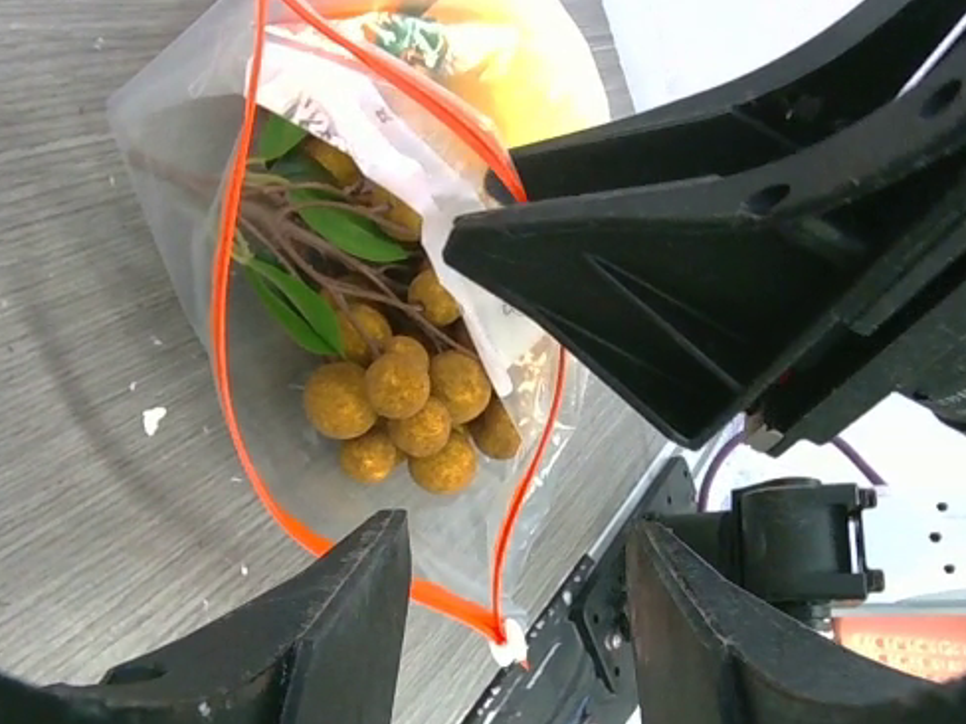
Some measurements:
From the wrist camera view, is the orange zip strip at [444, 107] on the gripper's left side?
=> Yep.
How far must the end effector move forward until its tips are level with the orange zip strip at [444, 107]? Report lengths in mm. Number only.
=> 98
